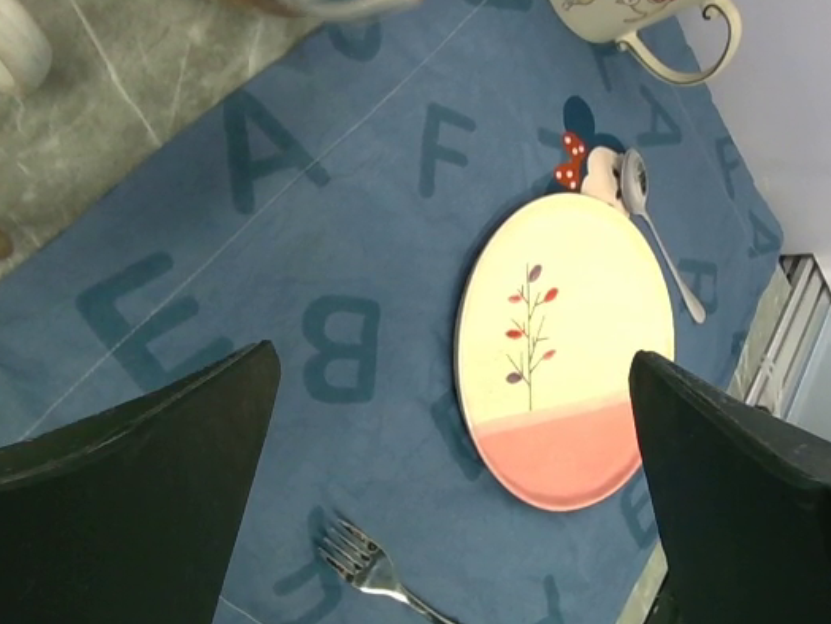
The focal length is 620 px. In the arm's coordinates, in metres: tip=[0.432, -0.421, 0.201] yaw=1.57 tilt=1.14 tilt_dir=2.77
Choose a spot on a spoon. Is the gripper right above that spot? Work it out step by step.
Spoon: at (633, 169)
Where the gripper would land: (227, 361)
Gap right in the picture ≈ 0.280 m
Gap up in the picture ≈ 0.147 m
Picture right, in the arm's axes = (cos(yaw), sin(yaw)) = (cos(1.57), sin(1.57)) = (0.001, 1.000)
Picture up, in the arm's axes = (-sin(yaw), cos(yaw)) = (-1.000, 0.001)
Move = gap right * picture right + gap up * picture up = 0.280 * (0.001, 1.000) + 0.147 * (-1.000, 0.001) = (-0.147, 0.280) m
Target = tip + move = (0.432, -0.421) + (-0.147, 0.280) = (0.285, -0.141) m
Length of the move = sqrt((-0.147)^2 + 0.280^2) = 0.316 m
Lined up (within 0.02 m)? 0.316 >= 0.02, so no
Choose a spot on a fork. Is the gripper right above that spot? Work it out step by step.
Fork: at (362, 562)
Where the gripper would land: (227, 361)
Gap right in the picture ≈ 0.075 m
Gap up in the picture ≈ -0.103 m
Picture right, in the arm's axes = (cos(yaw), sin(yaw)) = (cos(1.57), sin(1.57)) = (0.001, 1.000)
Picture up, in the arm's axes = (-sin(yaw), cos(yaw)) = (-1.000, 0.001)
Move = gap right * picture right + gap up * picture up = 0.075 * (0.001, 1.000) + (-0.103) * (-1.000, 0.001) = (0.103, 0.075) m
Target = tip + move = (0.432, -0.421) + (0.103, 0.075) = (0.535, -0.346) m
Length of the move = sqrt(0.103^2 + 0.075^2) = 0.127 m
Lined up (within 0.02 m)? 0.127 >= 0.02, so no
